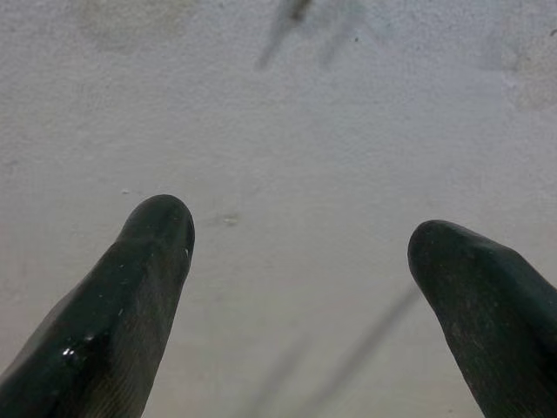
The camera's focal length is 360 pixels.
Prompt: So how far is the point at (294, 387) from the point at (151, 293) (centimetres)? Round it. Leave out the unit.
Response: 50

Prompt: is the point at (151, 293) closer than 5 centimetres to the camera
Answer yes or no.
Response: no

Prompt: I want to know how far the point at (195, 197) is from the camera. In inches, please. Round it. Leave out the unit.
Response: 11

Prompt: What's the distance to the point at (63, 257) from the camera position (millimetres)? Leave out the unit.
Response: 307

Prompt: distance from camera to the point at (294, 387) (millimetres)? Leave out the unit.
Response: 503

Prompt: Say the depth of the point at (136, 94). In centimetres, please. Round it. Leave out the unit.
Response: 23

